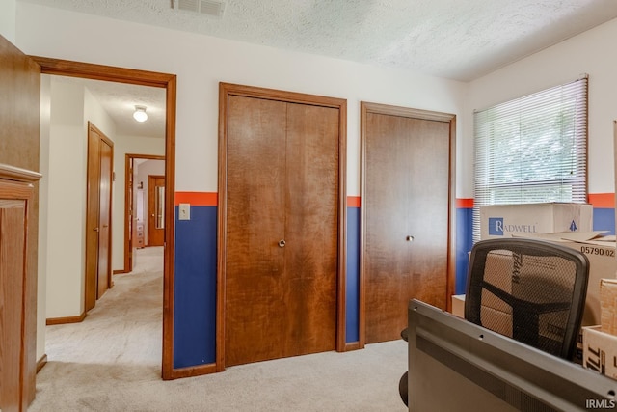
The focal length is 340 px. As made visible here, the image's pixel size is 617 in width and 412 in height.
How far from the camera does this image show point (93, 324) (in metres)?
3.58

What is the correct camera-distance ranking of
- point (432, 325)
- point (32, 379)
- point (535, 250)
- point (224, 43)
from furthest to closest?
point (224, 43), point (32, 379), point (535, 250), point (432, 325)

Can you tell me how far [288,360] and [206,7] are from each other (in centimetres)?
271

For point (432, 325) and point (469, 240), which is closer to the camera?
point (432, 325)

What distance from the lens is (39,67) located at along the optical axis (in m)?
2.22

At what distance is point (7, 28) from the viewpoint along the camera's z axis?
2.10 meters

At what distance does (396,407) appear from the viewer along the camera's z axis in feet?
6.94

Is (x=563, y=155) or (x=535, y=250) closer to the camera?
(x=535, y=250)

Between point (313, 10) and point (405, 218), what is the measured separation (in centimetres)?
197

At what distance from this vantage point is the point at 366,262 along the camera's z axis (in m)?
3.12

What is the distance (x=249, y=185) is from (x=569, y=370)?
238 centimetres

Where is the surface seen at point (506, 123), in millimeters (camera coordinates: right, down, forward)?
(1858, -778, 3150)

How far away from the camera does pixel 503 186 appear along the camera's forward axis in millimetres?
3186

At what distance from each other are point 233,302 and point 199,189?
932mm

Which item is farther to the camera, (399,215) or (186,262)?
(399,215)

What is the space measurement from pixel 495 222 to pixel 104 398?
9.08 ft

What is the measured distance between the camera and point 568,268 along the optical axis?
1.14 meters

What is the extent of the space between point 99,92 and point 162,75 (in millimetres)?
2120

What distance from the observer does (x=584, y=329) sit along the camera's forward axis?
0.90m

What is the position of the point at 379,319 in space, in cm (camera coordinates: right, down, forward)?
(67, 108, 318)

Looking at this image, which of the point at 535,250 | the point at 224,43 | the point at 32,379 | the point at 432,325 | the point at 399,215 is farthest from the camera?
the point at 399,215

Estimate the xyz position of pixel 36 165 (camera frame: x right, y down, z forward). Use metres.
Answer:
(-1.80, -0.27, 2.22)

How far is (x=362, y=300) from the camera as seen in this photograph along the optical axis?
10.0 feet
